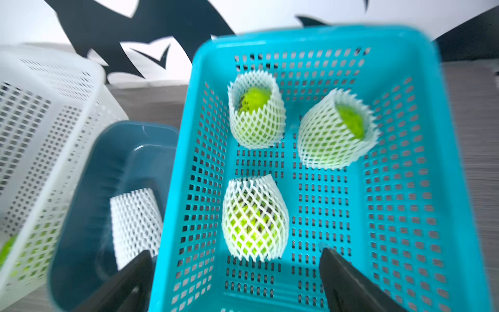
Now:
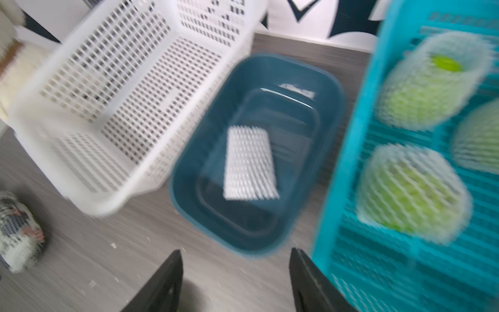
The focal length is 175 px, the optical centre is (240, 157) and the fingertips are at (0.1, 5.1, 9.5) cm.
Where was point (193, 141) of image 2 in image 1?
[74, 220]
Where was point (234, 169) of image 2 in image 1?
[121, 240]
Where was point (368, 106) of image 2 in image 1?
[182, 160]
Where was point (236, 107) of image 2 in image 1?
[121, 170]
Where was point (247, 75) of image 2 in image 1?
[117, 141]
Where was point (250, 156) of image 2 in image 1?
[131, 223]
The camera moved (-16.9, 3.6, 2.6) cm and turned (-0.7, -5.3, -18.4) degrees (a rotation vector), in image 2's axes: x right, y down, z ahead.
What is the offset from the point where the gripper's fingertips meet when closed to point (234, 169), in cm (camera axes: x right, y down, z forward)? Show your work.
Match in image 1: (121, 240)
Lens distortion: small
With the camera's turn undone = (121, 240) rotated by (0.7, 5.3, 18.4) degrees = (126, 196)
Parallax in x = 126 − 234 = -108 px
Pixels from centre = 126 − 240 = -114 px
Depth = (focal length × move right − pixels from centre × move ahead) / parallax = (175 × (-16.9) − (-114) × 2.6) / (-108) = (-2957.5 − (-296.4)) / (-108) = -2661.1 / (-108) = 24.6 cm
Right of the camera = (x − centre x) × depth / focal length = (234 − 240) × 24.6 / 175 = -0.8 cm
Down from the camera = (y − centre y) × depth / focal length = (169 − 157) × 24.6 / 175 = 1.7 cm
From the fingertips = (right, down, depth) − fingertips = (-0.8, 1.7, 24.6) − (0.1, 5.1, 9.5) = (-0.9, -3.4, 15.1) cm
Is that point where the fingertips would close? no
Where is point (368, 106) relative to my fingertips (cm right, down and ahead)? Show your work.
Match in image 1: (182, 160)
Lens distortion: small
With the camera's turn undone = (182, 160) rotated by (0.7, 5.3, 18.4) degrees = (201, 142)
Parallax in x = 201 − 368 = -167 px
Pixels from centre = 201 − 240 = -39 px
Depth = (focal length × move right − pixels from centre × move ahead) / parallax = (175 × (-16.9) − (-39) × 2.6) / (-167) = (-2957.5 − (-101.4)) / (-167) = -2856.1 / (-167) = 17.1 cm
Right of the camera ≈ 12.5 cm
Down from the camera ≈ -4.6 cm
From the fingertips = (right, down, depth) − fingertips = (12.5, -4.6, 17.1) − (0.1, 5.1, 9.5) = (12.4, -9.7, 7.6) cm
Is that point where the fingertips would close? no
